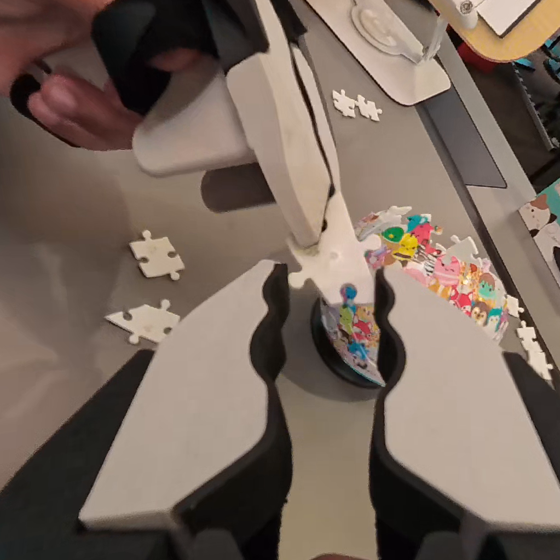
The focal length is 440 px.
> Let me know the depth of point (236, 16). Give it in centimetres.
That's 13.4 cm.
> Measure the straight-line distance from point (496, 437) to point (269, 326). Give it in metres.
About 0.052 m.
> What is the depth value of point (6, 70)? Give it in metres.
It's roughly 0.201 m from the lens.
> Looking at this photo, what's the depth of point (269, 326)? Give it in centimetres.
Roughly 10.1 cm.
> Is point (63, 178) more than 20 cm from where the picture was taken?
Yes
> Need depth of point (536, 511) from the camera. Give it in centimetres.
That's 5.7 cm.
